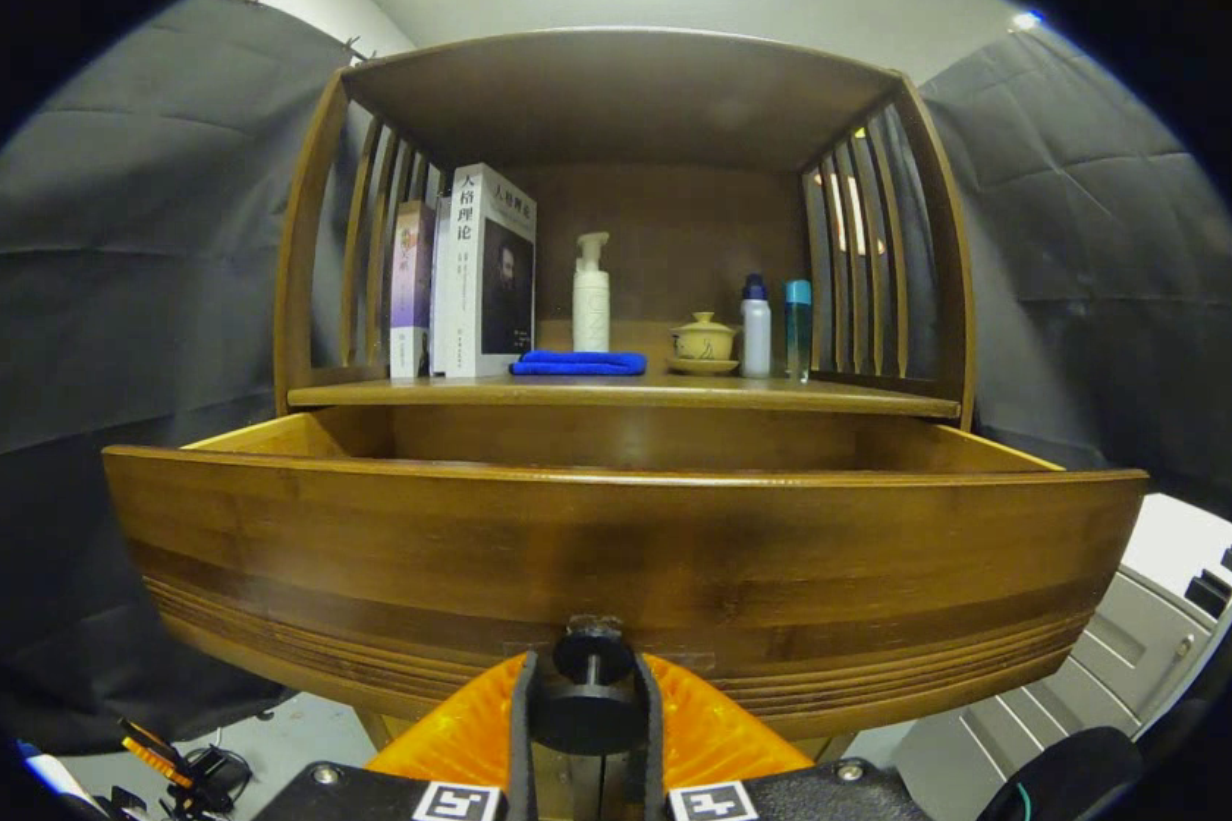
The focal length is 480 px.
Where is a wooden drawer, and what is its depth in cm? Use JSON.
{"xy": [849, 559], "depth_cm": 14.3}
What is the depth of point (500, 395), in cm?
31.8
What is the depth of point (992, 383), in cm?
82.8
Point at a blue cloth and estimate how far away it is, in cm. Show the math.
Pixel: (537, 361)
Edges: (515, 362), (646, 362)
Apparent size = 646 - 515 = 131 px
Physical size ≈ 14.3 cm
Depth = focal length × physical size / apparent size = 480 × 14.3 / 131 = 52.4 cm
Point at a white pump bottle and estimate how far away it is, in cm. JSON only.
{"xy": [590, 280], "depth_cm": 52.8}
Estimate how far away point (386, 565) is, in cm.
16.1
